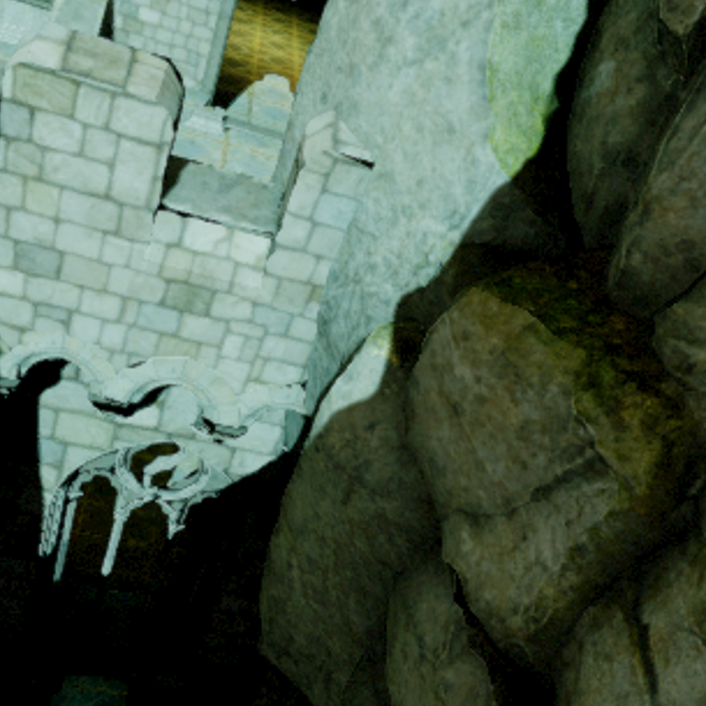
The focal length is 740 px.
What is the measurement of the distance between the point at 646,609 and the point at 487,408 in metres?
1.52

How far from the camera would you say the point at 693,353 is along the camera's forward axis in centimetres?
461

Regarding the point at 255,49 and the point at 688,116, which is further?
the point at 255,49

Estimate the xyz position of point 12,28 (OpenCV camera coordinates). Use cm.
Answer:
(-531, -503, 1085)

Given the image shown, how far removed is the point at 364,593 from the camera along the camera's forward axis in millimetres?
7050

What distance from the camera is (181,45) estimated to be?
1147cm

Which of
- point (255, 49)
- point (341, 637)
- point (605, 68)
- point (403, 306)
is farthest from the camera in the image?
point (255, 49)

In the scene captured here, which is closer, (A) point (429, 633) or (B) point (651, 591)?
(B) point (651, 591)

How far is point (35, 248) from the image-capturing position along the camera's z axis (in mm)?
6398

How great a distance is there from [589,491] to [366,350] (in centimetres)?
207

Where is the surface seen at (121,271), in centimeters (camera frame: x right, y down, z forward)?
(-216, -75, 663)

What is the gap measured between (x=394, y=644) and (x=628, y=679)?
87.1 inches

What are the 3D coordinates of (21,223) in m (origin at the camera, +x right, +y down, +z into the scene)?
(-2.94, -1.14, 6.23)

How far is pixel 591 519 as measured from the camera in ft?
15.5

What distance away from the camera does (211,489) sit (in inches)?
416

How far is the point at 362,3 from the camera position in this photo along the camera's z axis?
595 cm

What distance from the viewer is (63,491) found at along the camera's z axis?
33.4 feet

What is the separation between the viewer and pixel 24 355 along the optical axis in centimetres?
714

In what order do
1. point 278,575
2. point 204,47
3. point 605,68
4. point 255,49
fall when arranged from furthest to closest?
point 255,49
point 204,47
point 278,575
point 605,68

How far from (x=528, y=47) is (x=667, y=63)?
3.29 feet

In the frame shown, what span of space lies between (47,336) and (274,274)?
2.36 metres

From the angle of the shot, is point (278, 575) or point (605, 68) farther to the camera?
point (278, 575)

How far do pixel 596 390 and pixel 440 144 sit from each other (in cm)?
221
